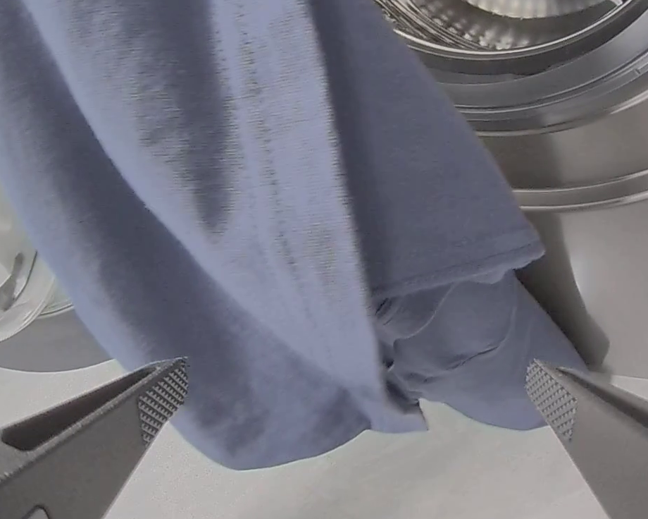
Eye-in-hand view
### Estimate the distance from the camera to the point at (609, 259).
21.2 centimetres

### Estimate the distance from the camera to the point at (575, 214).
20.4 centimetres

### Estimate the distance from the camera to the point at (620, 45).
12.0 centimetres

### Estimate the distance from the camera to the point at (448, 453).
36.4 centimetres

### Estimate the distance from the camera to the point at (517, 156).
20.5 centimetres

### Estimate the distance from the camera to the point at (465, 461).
34.8 centimetres

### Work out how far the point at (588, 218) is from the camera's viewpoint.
20.0 centimetres

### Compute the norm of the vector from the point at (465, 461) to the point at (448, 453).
2.2 centimetres

